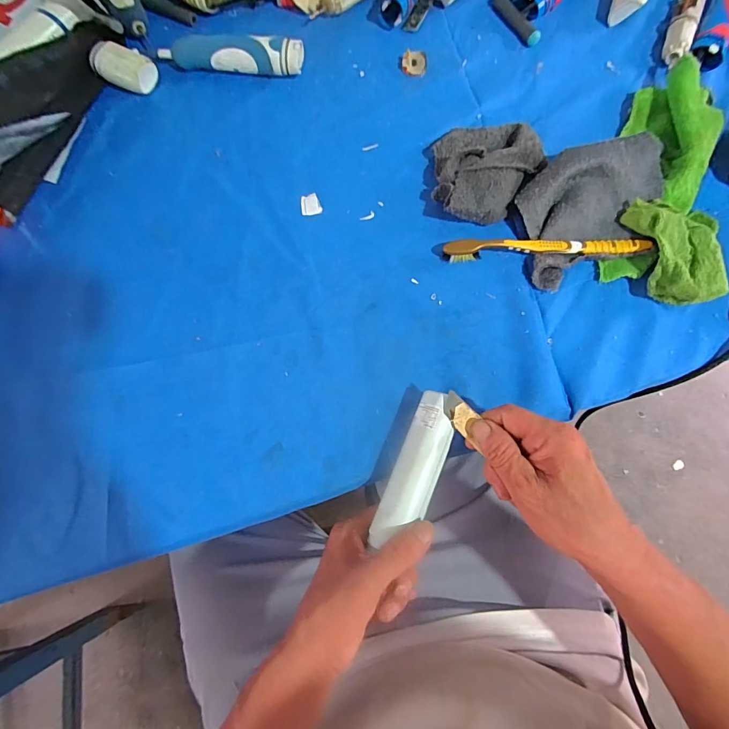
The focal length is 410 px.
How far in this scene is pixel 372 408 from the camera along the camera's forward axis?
35.1 cm

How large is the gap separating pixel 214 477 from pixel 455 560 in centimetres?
25.1

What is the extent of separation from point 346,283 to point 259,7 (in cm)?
32.6

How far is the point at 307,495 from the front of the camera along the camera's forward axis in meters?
0.340

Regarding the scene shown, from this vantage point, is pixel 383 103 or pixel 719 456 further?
pixel 719 456

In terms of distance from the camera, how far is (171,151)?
0.397 metres

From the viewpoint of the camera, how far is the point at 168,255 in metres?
0.373

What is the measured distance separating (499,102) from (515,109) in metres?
0.018

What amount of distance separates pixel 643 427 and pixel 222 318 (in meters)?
0.998

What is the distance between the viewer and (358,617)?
27.1 centimetres

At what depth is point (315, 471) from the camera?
0.342 metres

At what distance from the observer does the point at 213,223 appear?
0.384 metres

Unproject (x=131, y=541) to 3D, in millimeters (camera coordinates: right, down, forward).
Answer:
(-186, 141, 324)

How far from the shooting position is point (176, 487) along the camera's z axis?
0.335 meters

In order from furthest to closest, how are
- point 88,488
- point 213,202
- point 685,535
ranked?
point 685,535, point 213,202, point 88,488

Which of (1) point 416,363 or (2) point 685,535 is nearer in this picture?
(1) point 416,363

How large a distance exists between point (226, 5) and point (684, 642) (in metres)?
0.670

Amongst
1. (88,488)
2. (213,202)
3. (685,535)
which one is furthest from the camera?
(685,535)

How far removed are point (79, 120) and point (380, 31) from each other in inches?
12.69

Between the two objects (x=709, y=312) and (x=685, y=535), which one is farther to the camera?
(x=685, y=535)

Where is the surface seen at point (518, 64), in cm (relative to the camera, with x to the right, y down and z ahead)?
(15.8, -30.9, 41.8)

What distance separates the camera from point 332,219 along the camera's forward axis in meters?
0.387

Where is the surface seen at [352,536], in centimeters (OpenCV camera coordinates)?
(-0.9, 13.2, 31.1)
